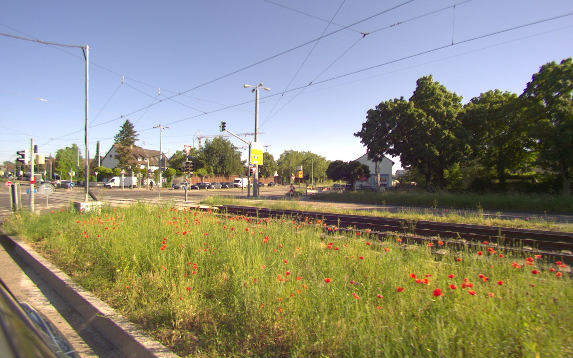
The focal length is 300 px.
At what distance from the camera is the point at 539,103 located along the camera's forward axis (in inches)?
1109

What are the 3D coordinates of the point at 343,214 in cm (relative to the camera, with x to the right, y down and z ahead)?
(275, 158, 1341)

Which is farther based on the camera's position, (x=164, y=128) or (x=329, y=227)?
(x=164, y=128)

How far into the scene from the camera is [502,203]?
20.0 metres

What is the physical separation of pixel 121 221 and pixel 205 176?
74138 mm

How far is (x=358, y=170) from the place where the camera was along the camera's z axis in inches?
1659

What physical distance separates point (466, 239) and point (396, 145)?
27453 mm

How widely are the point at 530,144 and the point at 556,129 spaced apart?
10222 millimetres

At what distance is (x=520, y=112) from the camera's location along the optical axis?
32.3 m

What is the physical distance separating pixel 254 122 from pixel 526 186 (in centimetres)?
3108

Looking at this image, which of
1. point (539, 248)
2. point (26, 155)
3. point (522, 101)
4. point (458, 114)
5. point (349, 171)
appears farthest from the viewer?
point (349, 171)

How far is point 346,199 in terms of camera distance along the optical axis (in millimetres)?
30346

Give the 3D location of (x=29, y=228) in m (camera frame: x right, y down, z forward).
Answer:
(-6.86, 1.32, 8.09)

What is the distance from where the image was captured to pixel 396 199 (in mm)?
25703

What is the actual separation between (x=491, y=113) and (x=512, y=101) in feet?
13.1

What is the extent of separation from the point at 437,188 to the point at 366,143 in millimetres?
15438

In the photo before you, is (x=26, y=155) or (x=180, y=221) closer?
(x=180, y=221)

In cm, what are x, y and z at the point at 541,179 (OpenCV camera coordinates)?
(3138, 13, 3601)

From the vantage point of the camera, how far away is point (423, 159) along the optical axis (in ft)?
99.9

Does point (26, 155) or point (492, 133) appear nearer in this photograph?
point (26, 155)

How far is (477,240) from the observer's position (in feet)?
25.4

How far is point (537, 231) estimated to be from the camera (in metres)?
8.78

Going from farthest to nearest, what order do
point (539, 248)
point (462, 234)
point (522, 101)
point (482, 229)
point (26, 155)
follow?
point (522, 101)
point (26, 155)
point (482, 229)
point (462, 234)
point (539, 248)
